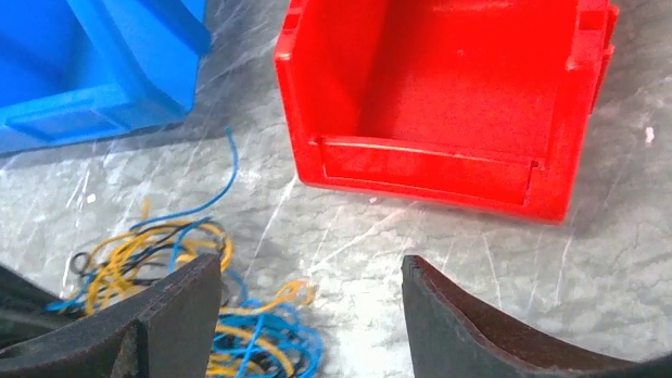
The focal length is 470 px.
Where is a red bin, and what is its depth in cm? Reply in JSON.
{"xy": [444, 49], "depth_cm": 25.5}
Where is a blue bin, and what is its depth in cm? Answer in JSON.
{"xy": [32, 49], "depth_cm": 34.1}
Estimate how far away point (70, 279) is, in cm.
31.4
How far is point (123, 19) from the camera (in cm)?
24.3
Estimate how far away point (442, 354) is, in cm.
9.5
